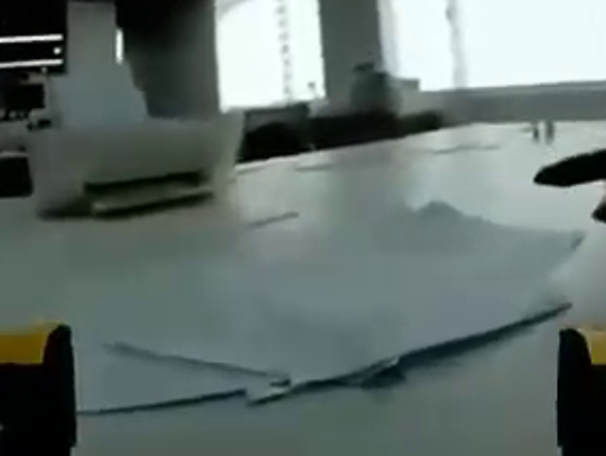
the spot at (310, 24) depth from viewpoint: 350.4 centimetres
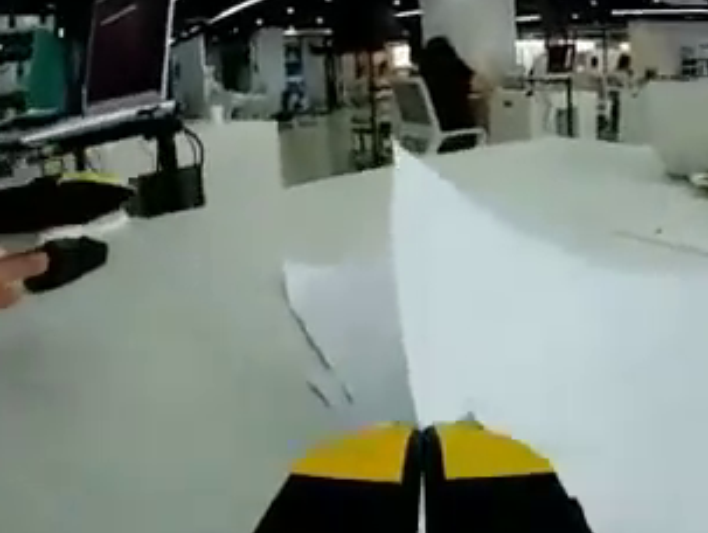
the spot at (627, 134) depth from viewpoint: 489.8 centimetres
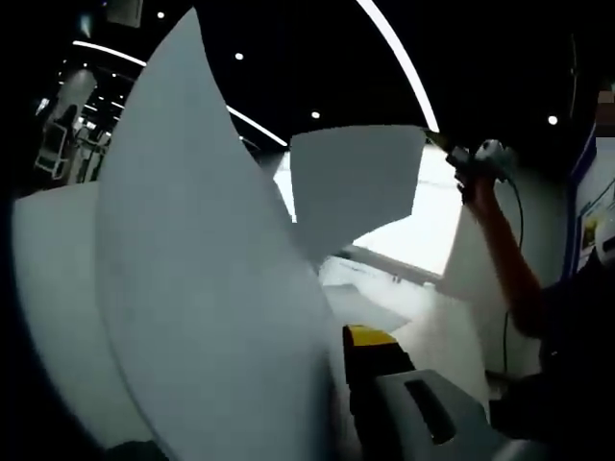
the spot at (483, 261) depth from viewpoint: 176.9 centimetres
